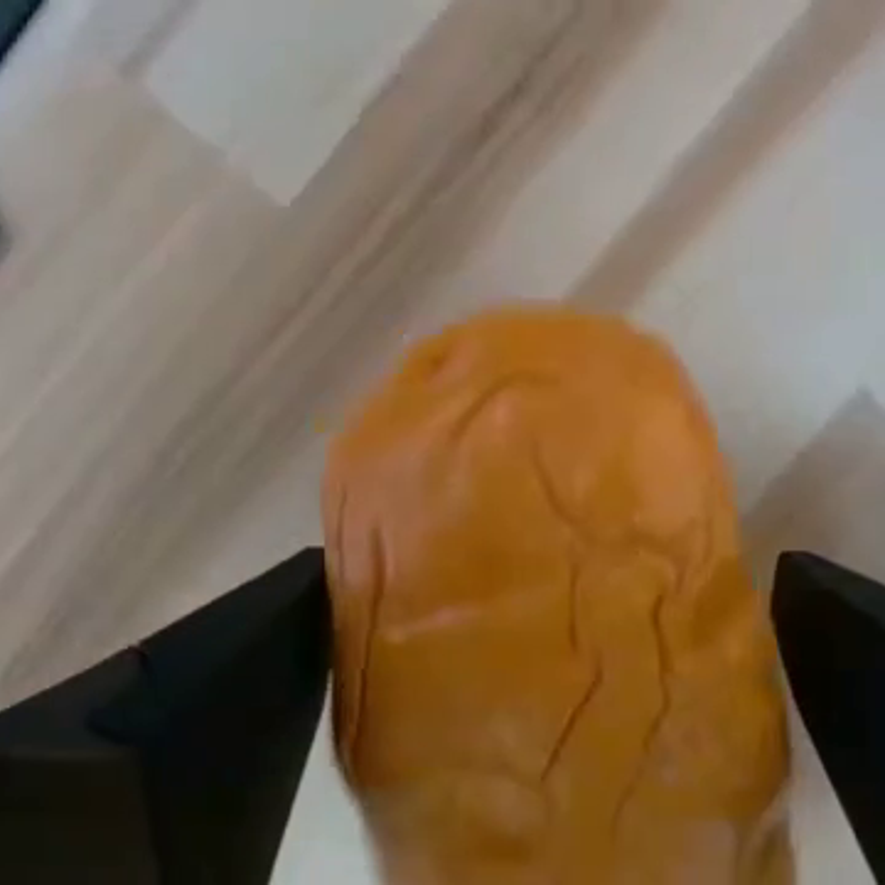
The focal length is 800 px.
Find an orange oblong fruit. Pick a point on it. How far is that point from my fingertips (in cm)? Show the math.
Where the fingertips would meet: at (563, 583), depth ≈ 10.9 cm
Orange oblong fruit: at (561, 721), depth ≈ 7.8 cm
Ahead = object depth - fingertip depth = 7.8 - 10.9 = -3.1 cm
Right of the fingertips ≈ -0.3 cm
Down from the fingertips ≈ 0.8 cm
Total distance = sqrt(ahead^2 + right^2 + down^2) = sqrt((-3.1)^2 + (-0.3)^2 + 0.8^2) = 3.2 cm
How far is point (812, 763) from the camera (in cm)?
12.2
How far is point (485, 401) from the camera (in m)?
0.08
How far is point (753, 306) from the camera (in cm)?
11.8
